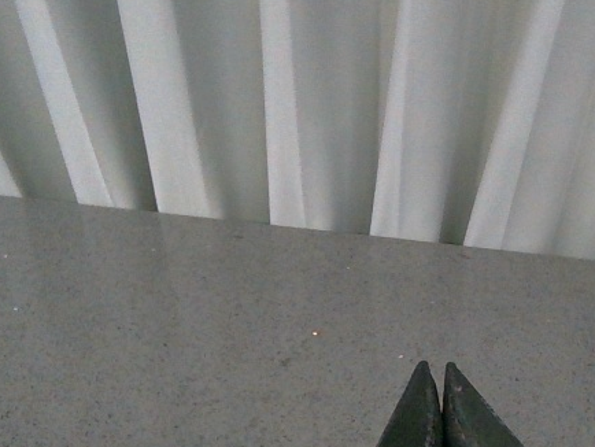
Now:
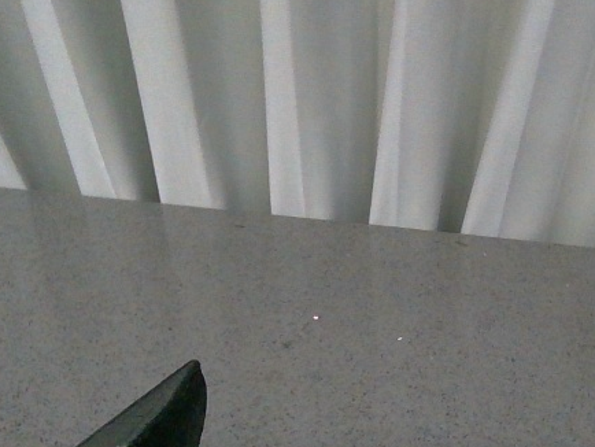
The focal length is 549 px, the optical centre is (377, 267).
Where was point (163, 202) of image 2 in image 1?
[161, 211]
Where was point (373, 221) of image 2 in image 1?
[374, 232]
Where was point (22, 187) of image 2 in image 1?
[17, 194]
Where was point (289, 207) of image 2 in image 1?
[289, 217]
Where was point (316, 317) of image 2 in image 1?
[315, 333]
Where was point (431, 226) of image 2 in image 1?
[433, 238]
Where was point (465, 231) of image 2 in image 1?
[468, 243]
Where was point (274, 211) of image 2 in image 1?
[274, 222]
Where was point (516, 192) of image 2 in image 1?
[520, 204]
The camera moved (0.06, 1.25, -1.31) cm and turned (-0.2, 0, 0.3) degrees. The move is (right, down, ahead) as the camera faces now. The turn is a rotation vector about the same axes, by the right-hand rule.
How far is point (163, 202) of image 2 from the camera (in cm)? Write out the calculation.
Match in image 1: (161, 211)
Lens distortion: small
Without the rotation = (161, 211) rotated by (0.2, 0, -0.3) degrees = (161, 210)
Disparity in y = 210 - 202 = 8 px, too small to triangulate
Depth ≈ 74.9 cm
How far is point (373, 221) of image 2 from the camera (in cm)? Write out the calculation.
Match in image 1: (374, 232)
Lens distortion: small
Without the rotation = (374, 232) rotated by (0.2, 0, -0.3) degrees = (374, 230)
Disparity in y = 230 - 221 = 9 px, too small to triangulate
Depth ≈ 70.9 cm
